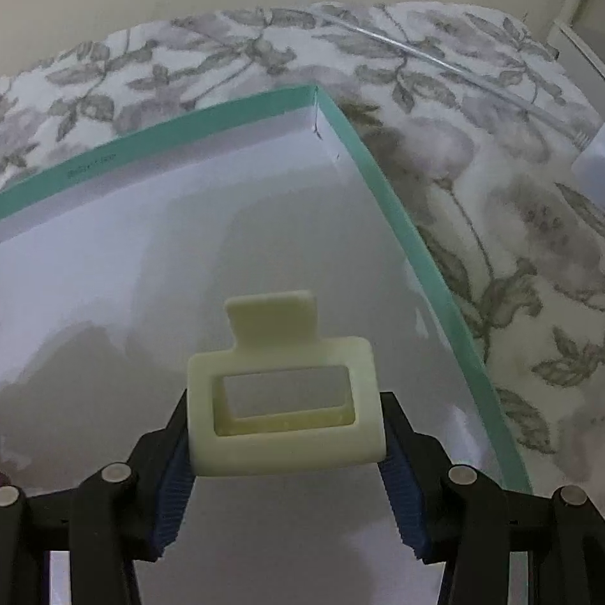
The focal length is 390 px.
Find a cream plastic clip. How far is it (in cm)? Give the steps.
Location: (276, 325)
Edge pixels: (187, 392), (375, 373)
Apparent span = √((375 - 187)² + (392 - 373)²) = 189 px
True span ≈ 5.0 cm
Depth = focal length × true span / apparent span = 390 × 5.0 / 189 = 10.3 cm
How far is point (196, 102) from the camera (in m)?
0.206
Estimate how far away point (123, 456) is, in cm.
13.2
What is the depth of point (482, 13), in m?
0.256
